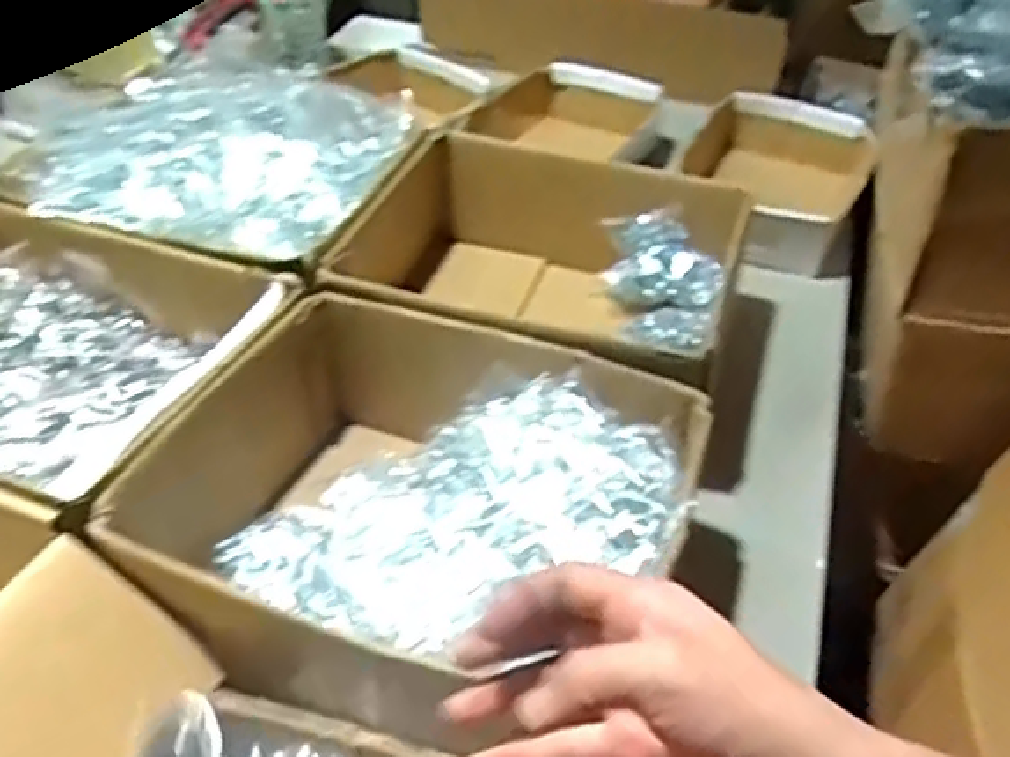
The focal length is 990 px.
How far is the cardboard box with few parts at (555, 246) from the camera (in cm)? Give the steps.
Edges: (325, 254), (715, 358)
Real size ~ 34.9 cm
Size in the image = sqrt((715 - 325)**2 + (358 - 254)**2) = 404 px
Distance = focal length * real size / size in the image = 990 * 34.9 / 404 = 85.5 cm
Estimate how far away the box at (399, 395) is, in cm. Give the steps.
Edges: (233, 683), (586, 354)
Real size ~ 31.6 cm
Size in the image = sqrt((586 - 233)**2 + (683 - 354)**2) = 483 px
Distance = focal length * real size / size in the image = 990 * 31.6 / 483 = 64.8 cm
